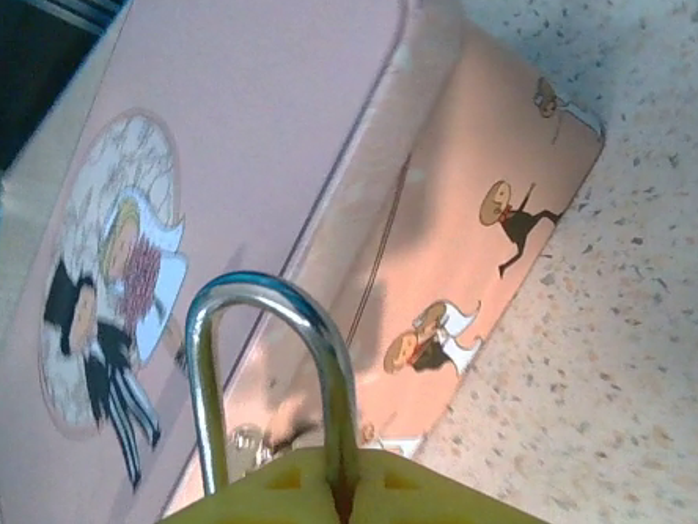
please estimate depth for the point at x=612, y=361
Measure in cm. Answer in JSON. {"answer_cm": 16.6}
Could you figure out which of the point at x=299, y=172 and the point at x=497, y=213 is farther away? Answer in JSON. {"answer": "point at x=497, y=213"}
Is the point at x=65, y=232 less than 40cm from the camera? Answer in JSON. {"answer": true}
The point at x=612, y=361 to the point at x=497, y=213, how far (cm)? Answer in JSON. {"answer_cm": 5.0}
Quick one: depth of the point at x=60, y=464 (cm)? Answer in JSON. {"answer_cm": 20.9}
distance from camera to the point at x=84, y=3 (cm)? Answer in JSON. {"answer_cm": 57.2}
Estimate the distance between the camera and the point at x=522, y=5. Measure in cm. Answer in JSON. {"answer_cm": 21.2}
